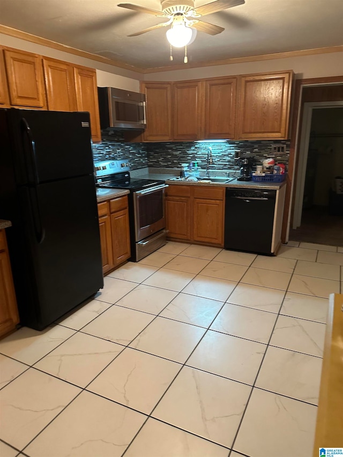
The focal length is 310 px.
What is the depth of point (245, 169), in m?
4.051
